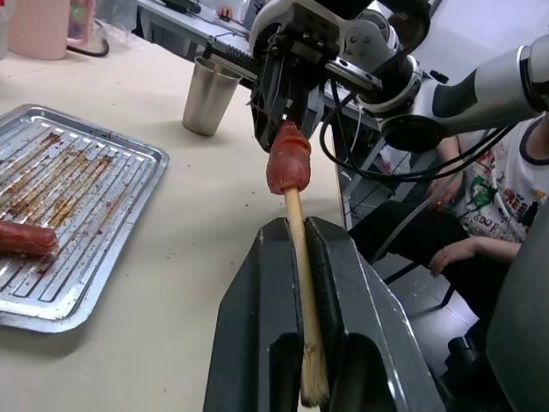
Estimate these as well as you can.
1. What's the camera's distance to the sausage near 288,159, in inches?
4.9 inches
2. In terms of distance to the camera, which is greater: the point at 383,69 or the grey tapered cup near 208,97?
the grey tapered cup near 208,97
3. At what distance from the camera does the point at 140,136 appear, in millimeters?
372 millimeters
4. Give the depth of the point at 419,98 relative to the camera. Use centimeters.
36.2 centimeters
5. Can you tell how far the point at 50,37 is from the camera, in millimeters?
425 millimeters
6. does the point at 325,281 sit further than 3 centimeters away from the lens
yes
